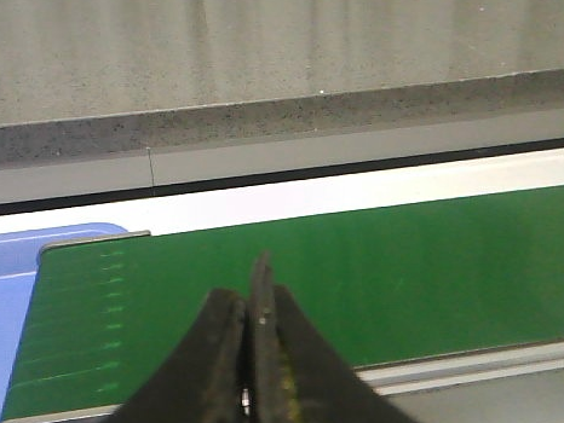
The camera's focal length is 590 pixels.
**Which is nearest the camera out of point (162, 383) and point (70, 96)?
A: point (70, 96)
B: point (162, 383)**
B: point (162, 383)

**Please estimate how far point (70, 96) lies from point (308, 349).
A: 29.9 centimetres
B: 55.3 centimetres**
B: 55.3 centimetres

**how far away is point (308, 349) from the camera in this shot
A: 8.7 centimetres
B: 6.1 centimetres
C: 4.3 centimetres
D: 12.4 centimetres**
A: 8.7 centimetres

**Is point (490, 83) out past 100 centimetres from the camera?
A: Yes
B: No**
B: No

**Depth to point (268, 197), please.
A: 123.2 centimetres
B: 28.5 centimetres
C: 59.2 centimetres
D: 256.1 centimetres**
C: 59.2 centimetres

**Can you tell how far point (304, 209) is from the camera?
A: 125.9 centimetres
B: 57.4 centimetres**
B: 57.4 centimetres

